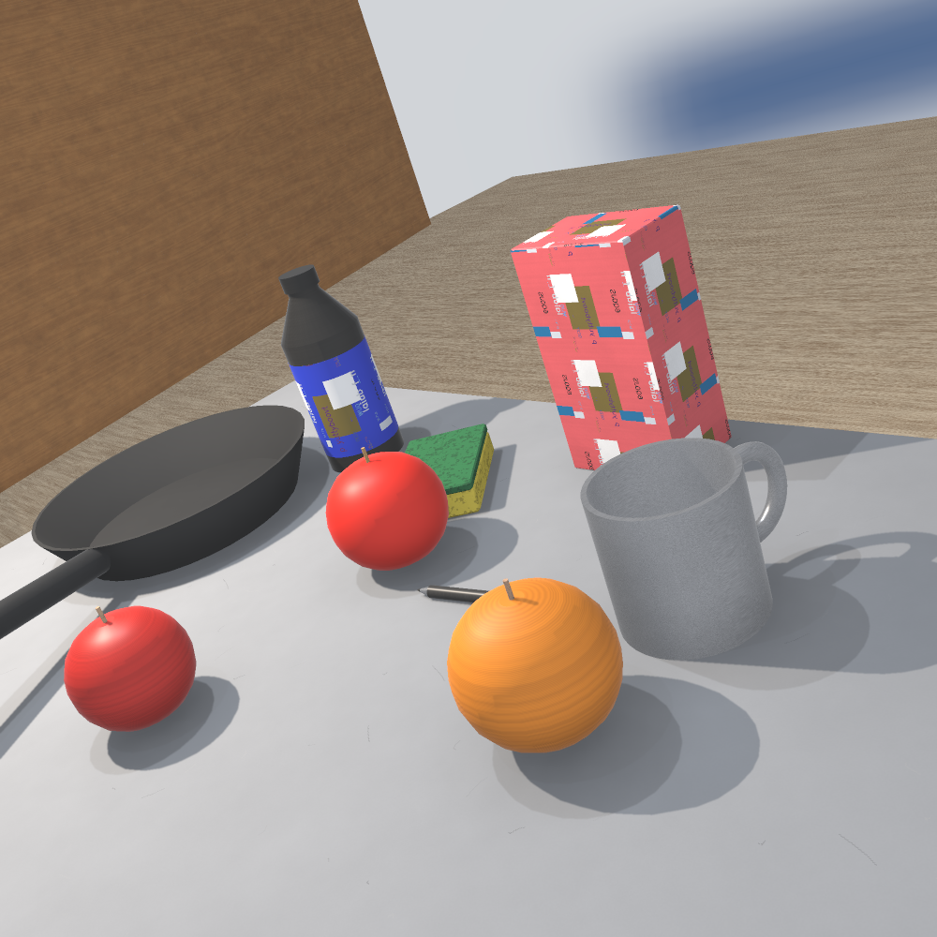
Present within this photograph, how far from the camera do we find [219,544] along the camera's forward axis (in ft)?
2.544

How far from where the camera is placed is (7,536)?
348.3 centimetres

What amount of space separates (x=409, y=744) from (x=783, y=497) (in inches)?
9.23

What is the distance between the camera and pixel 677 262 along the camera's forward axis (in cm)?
62.1

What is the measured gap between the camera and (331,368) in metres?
0.797

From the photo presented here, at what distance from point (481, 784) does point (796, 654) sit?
160 millimetres

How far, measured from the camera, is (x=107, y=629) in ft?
1.854

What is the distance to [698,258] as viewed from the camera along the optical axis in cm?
386.1

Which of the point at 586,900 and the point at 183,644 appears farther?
the point at 183,644

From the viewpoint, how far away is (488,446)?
2.519ft

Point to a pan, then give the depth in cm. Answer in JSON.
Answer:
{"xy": [160, 498], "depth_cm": 91.1}

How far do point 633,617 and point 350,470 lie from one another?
0.750ft

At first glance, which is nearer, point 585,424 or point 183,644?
point 183,644

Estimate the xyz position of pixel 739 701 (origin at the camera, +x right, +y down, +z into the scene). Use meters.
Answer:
(0.123, 0.106, 0.455)

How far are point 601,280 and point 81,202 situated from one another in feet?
13.636

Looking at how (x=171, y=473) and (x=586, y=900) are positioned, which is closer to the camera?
(x=586, y=900)

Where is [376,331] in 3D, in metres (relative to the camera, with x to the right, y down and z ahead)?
(-0.403, -0.600, 4.368)

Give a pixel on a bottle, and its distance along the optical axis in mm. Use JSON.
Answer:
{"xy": [335, 373], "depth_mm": 799}

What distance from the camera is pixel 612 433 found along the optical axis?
0.670 meters
